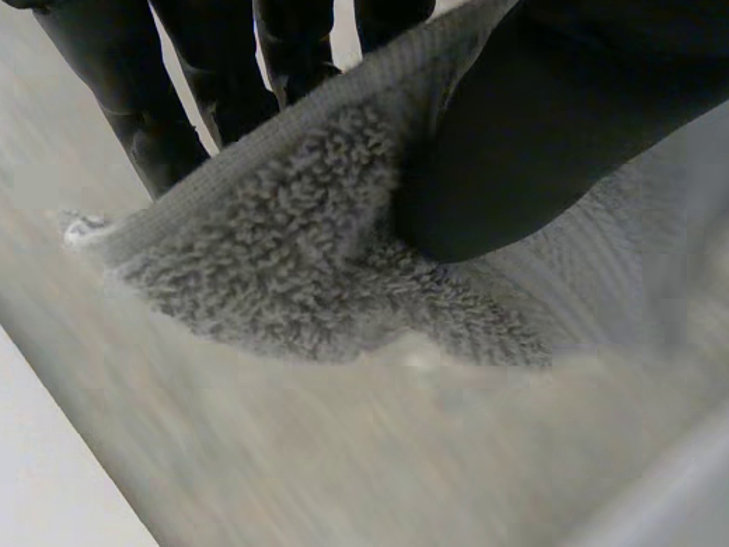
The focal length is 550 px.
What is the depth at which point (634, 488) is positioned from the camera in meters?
0.52

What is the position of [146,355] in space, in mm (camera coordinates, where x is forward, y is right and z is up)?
(565, -223, -84)

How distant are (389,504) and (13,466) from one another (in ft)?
1.15

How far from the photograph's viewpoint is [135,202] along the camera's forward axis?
0.59m

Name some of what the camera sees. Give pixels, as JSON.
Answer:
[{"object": "towel", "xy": [275, 261]}]

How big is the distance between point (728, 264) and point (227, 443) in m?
0.54

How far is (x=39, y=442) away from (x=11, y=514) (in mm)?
70

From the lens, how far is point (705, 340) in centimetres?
53.8

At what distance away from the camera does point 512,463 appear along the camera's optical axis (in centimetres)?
53.0

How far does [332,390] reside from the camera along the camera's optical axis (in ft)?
1.80

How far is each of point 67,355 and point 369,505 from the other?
0.34m

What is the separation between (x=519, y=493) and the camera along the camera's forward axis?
0.53 meters

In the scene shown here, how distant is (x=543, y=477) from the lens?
527 mm

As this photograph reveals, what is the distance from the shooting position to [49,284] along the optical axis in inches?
22.92

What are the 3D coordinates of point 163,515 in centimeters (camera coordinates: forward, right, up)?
(54.0, -19.8, -23.9)
